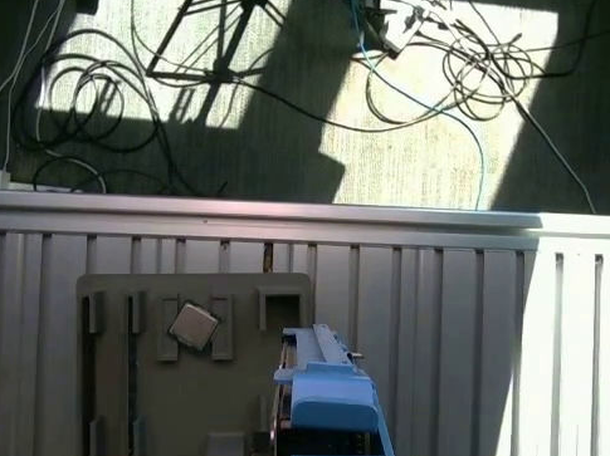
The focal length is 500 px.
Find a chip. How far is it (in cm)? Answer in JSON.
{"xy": [193, 327], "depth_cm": 43.2}
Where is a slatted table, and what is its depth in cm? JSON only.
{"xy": [590, 368], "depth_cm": 47.8}
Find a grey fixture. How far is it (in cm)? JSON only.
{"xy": [111, 368], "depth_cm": 43.6}
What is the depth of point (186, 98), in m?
1.302
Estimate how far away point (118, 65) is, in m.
1.293
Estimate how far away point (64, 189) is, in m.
1.278
